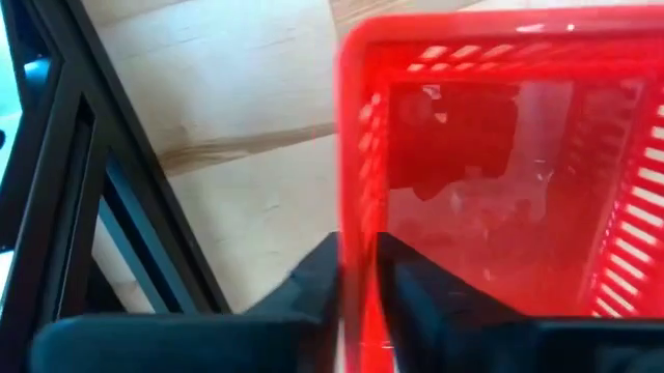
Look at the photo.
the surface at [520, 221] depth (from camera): 126 mm
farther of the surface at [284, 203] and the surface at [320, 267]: the surface at [284, 203]
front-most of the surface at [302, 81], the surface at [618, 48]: the surface at [618, 48]
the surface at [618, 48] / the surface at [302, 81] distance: 94 mm
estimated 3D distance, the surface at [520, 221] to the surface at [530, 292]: 34 mm
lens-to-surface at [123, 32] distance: 122 mm
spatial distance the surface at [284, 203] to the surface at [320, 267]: 72 mm
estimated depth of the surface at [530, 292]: 137 mm
